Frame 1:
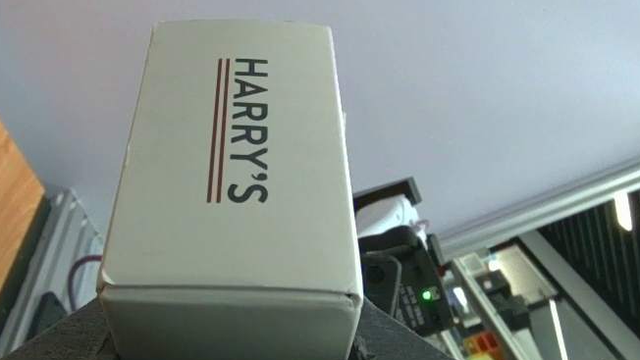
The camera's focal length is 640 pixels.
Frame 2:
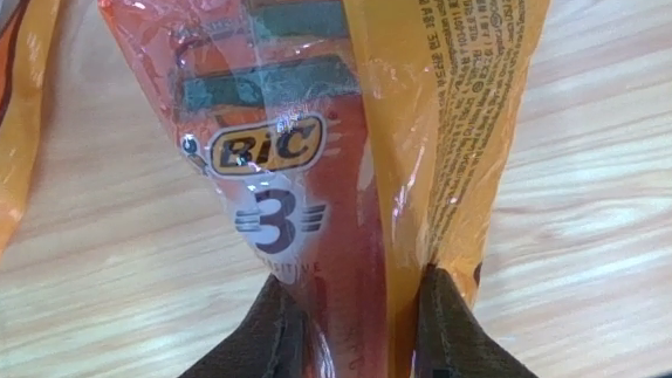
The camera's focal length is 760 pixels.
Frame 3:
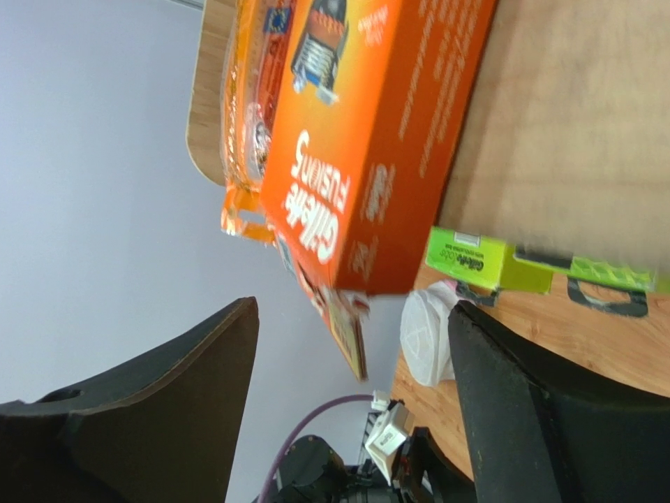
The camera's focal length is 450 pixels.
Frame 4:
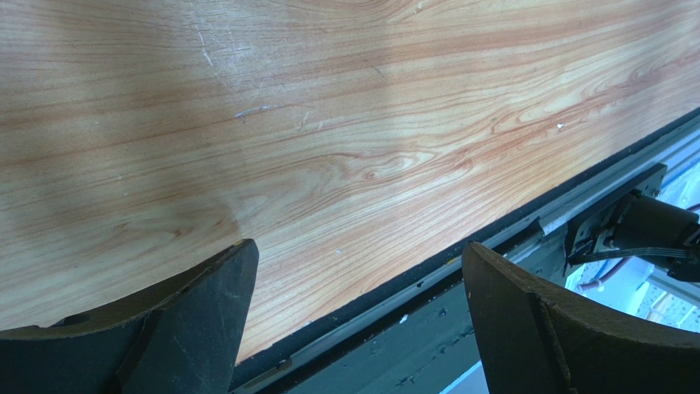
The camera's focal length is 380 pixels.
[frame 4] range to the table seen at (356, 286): 212 millimeters.
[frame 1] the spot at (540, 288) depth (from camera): 5117 millimeters.
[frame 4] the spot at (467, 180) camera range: 233 millimeters.
